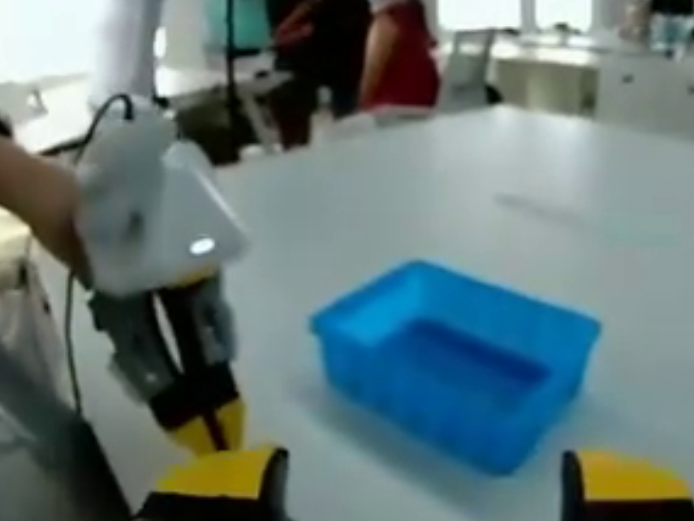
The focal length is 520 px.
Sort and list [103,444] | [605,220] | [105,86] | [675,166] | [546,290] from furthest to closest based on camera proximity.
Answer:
[105,86], [675,166], [605,220], [546,290], [103,444]

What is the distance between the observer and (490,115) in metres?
1.207

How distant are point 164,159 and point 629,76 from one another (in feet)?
9.099

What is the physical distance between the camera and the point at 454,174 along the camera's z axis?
80.2 cm

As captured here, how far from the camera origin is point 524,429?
27.0 cm

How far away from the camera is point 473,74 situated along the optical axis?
2071 millimetres

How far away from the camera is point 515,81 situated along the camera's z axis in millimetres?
3271

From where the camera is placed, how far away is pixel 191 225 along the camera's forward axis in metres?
0.223

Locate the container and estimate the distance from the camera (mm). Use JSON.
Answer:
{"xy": [451, 354], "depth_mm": 391}

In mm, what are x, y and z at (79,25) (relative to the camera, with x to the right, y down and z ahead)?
(-2153, -1721, 3337)

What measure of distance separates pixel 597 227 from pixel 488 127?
562 millimetres

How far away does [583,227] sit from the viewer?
1.916 ft

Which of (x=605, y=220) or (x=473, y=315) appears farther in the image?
(x=605, y=220)

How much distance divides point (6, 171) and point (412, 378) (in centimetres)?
26.9

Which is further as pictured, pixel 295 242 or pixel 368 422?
pixel 295 242

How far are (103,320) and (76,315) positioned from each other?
10.45 inches

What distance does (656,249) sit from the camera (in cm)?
51.5

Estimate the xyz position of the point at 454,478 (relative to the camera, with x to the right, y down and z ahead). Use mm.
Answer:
(60, 132, 286)
